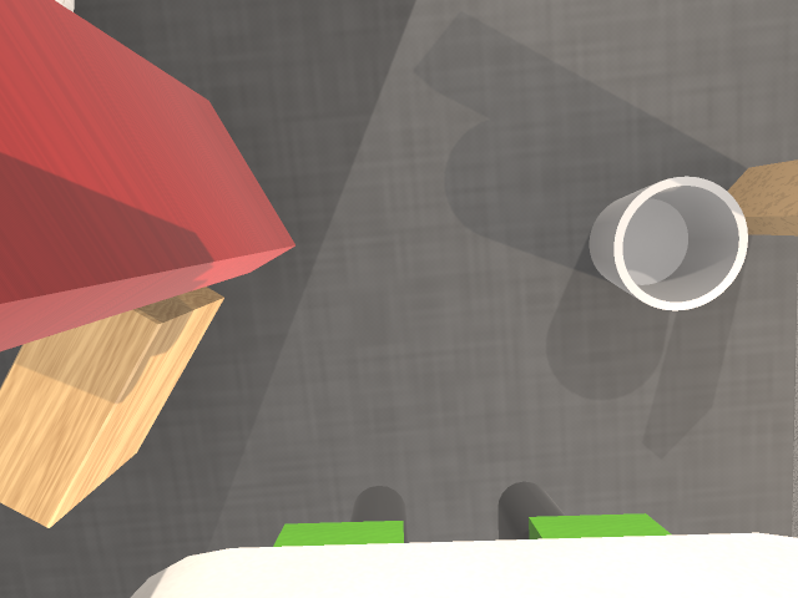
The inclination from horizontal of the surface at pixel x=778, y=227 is 90 deg.
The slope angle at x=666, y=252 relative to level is 0 deg.
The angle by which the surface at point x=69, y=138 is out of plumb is 0 deg.
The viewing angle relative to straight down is 8 deg.
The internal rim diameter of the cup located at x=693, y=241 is 4.1 cm.
